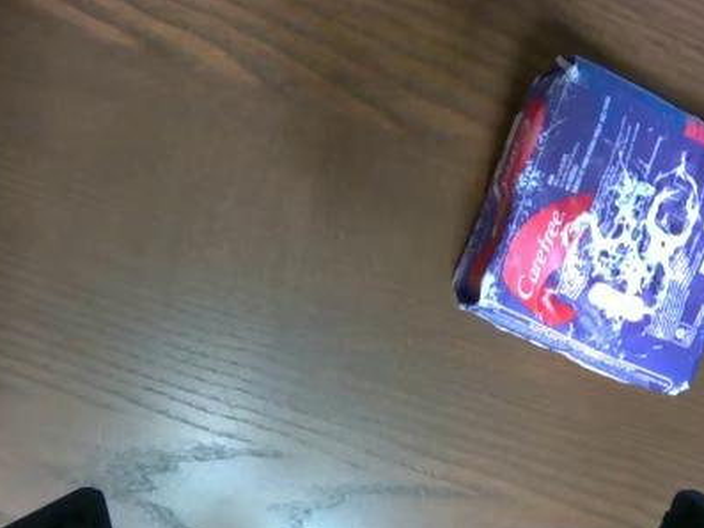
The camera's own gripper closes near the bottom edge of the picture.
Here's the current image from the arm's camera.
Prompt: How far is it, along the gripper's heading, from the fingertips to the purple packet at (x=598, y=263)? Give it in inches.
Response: 6.9 inches more.

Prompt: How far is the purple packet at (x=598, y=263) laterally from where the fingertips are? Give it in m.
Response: Something like 0.097 meters to the right.

